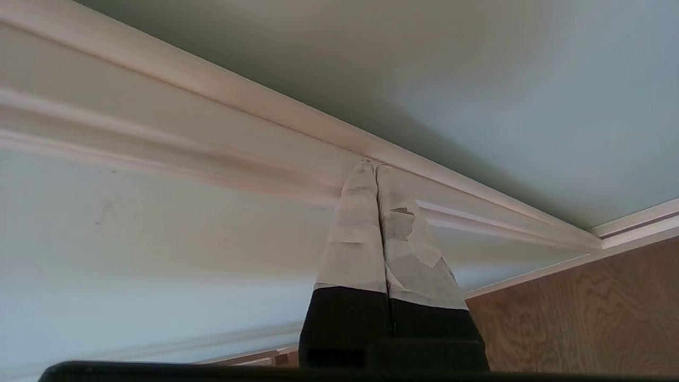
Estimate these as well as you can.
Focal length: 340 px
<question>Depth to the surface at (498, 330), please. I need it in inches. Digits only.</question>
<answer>32.7</answer>
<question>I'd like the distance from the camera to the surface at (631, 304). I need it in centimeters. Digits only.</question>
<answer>68.2</answer>
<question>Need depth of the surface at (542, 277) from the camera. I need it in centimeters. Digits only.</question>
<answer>78.9</answer>
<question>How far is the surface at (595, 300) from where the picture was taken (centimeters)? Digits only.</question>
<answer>72.0</answer>
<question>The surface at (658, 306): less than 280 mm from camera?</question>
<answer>No.</answer>
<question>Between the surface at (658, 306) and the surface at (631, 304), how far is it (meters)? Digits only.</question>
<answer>0.038</answer>
